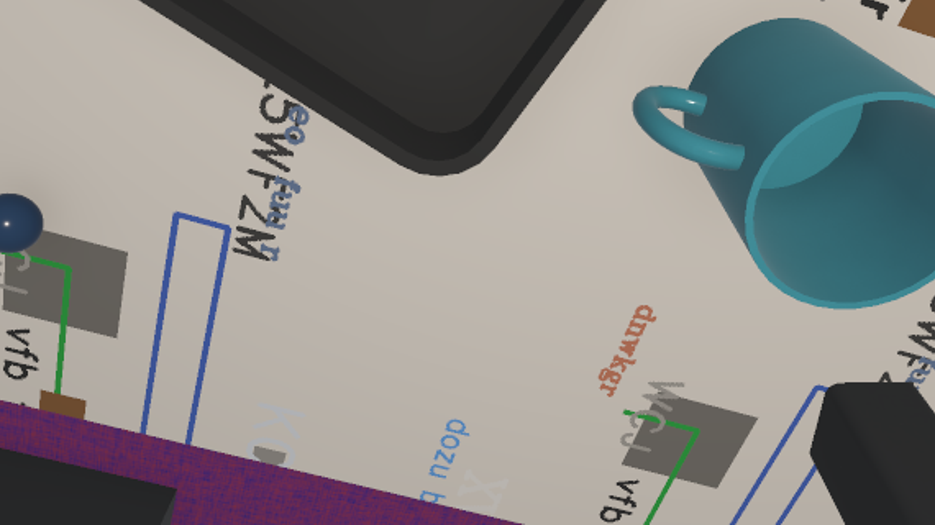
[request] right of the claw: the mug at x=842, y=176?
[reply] yep
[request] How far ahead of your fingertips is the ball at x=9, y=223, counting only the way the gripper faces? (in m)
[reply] 0.281 metres
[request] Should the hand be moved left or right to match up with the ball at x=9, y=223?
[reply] left
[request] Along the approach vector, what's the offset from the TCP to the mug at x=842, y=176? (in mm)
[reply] 276 millimetres
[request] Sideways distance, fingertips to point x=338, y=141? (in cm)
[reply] left 5.3 centimetres
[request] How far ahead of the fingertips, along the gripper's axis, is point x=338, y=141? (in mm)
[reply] 304 millimetres
